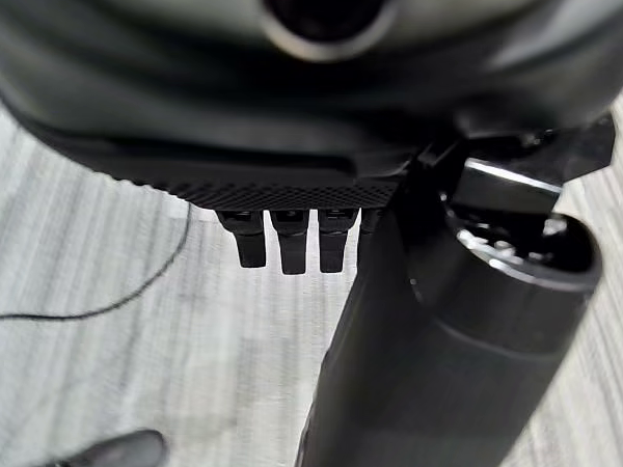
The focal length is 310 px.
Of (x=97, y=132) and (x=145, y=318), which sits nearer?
(x=97, y=132)

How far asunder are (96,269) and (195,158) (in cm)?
71.0

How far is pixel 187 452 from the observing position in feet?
1.767

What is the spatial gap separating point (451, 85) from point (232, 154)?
0.043 metres

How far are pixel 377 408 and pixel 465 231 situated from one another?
46 mm

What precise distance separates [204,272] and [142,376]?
21.1 cm

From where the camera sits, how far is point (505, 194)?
0.197 ft

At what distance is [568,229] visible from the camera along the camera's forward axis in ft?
0.199

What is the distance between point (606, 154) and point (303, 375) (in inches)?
24.50

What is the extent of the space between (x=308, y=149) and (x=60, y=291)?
74.9 centimetres

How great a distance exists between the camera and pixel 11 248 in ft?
2.117

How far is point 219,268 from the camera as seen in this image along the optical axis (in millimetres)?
653

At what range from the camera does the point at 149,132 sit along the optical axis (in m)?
0.062

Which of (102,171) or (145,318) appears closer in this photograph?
(102,171)

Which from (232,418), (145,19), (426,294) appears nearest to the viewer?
(145,19)

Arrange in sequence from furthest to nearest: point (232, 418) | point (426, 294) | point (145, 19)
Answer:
point (232, 418), point (426, 294), point (145, 19)

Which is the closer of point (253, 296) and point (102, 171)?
point (102, 171)

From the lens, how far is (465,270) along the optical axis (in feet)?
0.200

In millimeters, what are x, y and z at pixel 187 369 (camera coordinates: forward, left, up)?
(581, 228, -252)

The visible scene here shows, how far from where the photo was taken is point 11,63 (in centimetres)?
5.2

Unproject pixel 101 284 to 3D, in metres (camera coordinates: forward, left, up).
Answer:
(0.629, 0.414, -0.102)

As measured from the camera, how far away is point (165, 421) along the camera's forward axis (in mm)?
548

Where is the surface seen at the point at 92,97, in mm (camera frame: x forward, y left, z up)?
(56, 38, 24)
